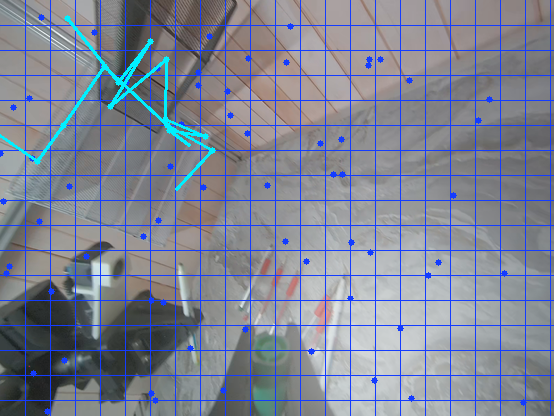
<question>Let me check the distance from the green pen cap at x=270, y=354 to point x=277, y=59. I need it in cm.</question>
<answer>Around 51.4 cm.</answer>
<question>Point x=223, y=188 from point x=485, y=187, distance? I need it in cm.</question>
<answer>~69.0 cm</answer>
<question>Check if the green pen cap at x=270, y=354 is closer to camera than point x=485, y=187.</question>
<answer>yes</answer>
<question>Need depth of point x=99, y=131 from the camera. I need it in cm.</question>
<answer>Estimated at 55.3 cm.</answer>
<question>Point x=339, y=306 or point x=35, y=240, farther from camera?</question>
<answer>Point x=35, y=240.</answer>
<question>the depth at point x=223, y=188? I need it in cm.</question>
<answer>80.3 cm.</answer>
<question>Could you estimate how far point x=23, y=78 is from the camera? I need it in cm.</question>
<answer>Depth: 53.3 cm.</answer>
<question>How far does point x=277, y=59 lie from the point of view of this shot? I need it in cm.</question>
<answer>It's about 47.1 cm away.</answer>
